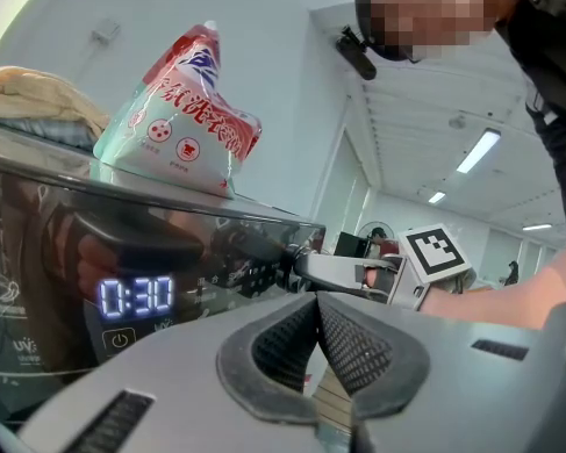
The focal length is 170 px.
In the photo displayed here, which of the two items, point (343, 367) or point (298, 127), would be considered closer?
point (343, 367)

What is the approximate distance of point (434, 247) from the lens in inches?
5.39

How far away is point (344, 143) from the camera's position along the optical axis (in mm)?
2385

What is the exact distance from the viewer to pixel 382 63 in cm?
116.3

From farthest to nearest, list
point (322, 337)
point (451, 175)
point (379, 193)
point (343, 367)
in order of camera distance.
point (379, 193) > point (451, 175) > point (322, 337) > point (343, 367)

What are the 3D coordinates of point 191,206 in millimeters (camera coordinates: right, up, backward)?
(-53, 11, -98)

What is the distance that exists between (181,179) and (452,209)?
626.4cm

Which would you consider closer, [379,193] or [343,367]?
[343,367]

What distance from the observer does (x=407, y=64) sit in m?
1.023

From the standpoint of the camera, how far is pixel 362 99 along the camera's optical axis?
1.752 meters

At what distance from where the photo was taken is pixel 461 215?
365.0 centimetres

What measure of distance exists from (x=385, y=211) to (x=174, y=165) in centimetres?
557.0

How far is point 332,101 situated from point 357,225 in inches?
157.58

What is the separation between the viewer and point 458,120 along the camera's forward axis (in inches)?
39.99

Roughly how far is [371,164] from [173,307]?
13.326 feet

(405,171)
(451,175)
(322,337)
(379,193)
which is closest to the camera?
(322,337)

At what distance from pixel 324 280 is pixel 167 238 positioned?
5.44 inches

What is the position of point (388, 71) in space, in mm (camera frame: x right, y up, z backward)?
(1061, 1661, -1226)

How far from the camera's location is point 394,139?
95.95 inches

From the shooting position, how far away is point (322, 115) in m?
1.444

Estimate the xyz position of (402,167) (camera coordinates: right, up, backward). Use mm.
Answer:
(2700, 1330, -3257)

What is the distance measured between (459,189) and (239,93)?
4.857m

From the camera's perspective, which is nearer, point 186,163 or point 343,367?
point 343,367
